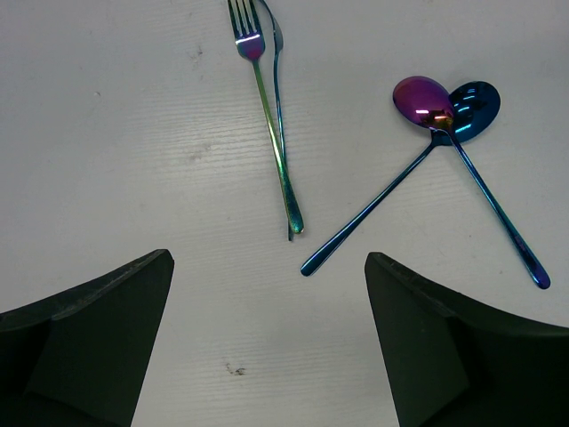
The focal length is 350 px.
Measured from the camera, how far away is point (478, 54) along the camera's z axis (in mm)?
286

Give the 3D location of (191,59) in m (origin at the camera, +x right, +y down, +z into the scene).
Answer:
(-0.077, -0.137, 0.296)

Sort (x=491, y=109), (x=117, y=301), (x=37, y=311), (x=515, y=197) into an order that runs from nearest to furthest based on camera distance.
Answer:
(x=37, y=311) → (x=117, y=301) → (x=491, y=109) → (x=515, y=197)

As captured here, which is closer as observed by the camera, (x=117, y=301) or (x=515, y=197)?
(x=117, y=301)

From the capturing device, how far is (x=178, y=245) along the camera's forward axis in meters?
0.297

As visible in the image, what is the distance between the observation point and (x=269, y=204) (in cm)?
29.3

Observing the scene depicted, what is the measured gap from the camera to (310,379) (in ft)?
0.959

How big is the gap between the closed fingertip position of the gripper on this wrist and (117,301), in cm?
6.4

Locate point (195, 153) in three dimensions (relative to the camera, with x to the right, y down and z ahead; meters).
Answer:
(-0.073, -0.056, 0.296)

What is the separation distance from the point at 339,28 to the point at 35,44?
0.873 ft

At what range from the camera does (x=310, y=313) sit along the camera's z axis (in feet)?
0.958

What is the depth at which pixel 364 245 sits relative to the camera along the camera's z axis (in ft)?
0.951

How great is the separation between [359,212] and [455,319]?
0.217m

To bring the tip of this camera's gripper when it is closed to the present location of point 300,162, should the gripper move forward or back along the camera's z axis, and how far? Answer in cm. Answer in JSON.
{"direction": "forward", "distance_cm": 14.3}

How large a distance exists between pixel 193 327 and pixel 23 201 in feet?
0.612

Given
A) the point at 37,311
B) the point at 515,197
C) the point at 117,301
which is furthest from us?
the point at 515,197

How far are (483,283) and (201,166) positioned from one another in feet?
0.836

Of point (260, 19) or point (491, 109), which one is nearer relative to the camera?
point (491, 109)

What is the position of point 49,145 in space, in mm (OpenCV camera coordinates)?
(-203, -64, 302)

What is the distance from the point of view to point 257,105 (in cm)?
29.4

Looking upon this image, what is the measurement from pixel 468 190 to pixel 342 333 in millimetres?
158

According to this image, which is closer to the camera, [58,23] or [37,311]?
[37,311]

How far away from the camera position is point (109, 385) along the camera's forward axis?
0.098 m

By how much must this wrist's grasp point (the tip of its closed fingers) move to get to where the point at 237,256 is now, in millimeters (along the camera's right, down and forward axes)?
(-31, 15, 145)

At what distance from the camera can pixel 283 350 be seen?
11.54 inches

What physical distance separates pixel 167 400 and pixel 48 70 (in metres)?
0.307

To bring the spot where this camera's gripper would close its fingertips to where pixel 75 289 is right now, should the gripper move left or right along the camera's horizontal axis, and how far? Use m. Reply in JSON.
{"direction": "left", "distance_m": 0.054}
